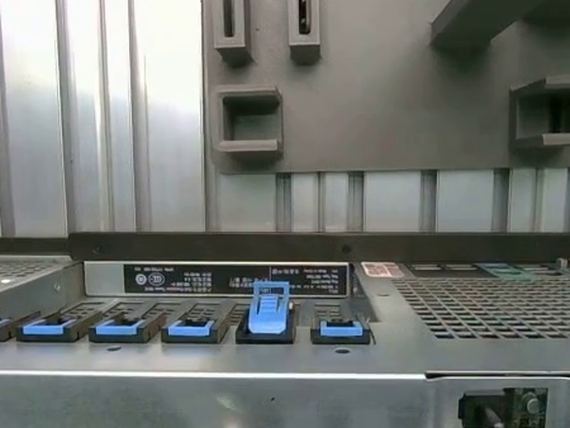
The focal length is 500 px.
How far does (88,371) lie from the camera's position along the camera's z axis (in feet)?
0.379

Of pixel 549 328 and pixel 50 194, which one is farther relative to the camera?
pixel 50 194

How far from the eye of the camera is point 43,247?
0.289m

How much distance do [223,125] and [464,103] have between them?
0.129 meters

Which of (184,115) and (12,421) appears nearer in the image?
(12,421)

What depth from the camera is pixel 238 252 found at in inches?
10.72

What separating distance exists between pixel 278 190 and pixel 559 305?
0.509 ft

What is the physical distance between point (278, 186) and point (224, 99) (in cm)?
6.1

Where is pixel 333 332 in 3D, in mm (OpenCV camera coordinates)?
(13, 32, 134)

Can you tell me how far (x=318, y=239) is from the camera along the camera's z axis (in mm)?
268

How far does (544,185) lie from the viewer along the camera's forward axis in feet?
0.894

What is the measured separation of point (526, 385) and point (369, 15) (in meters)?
0.215

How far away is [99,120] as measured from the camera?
0.286m

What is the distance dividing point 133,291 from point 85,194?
64 millimetres

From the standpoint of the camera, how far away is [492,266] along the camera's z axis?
25.5 centimetres

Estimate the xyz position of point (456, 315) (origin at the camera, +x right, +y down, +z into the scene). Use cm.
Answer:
(5.7, 3.4, 16.1)

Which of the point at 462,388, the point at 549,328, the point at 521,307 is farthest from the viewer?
the point at 521,307

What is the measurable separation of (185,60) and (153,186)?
73 mm

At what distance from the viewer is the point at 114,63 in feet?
0.934

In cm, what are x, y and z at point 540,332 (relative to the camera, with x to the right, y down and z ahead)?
(7.4, 3.4, 14.1)

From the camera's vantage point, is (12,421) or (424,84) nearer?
(12,421)

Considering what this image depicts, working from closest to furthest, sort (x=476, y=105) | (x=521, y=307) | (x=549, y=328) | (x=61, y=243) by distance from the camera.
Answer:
(x=549, y=328) → (x=521, y=307) → (x=476, y=105) → (x=61, y=243)

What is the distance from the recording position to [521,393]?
4.35 inches
